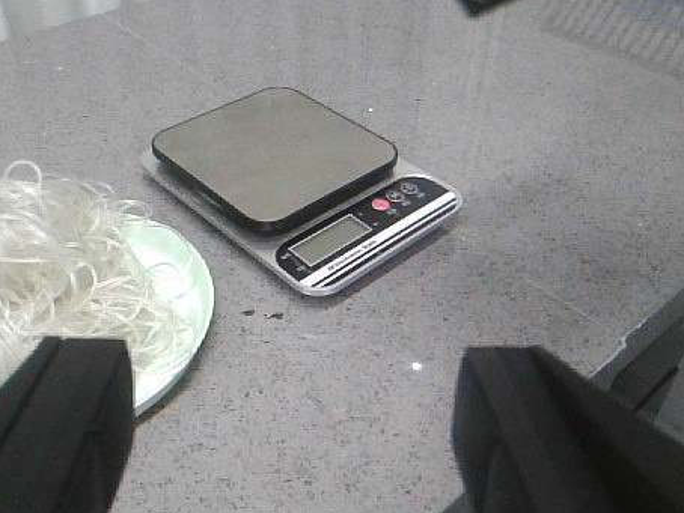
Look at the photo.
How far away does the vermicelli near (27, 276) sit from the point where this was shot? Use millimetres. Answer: 366
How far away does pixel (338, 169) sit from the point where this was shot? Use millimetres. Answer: 507
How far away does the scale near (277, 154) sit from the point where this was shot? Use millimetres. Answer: 518
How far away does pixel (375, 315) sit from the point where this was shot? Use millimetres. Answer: 451
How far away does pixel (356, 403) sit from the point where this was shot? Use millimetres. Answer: 401
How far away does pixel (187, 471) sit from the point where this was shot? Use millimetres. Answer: 365
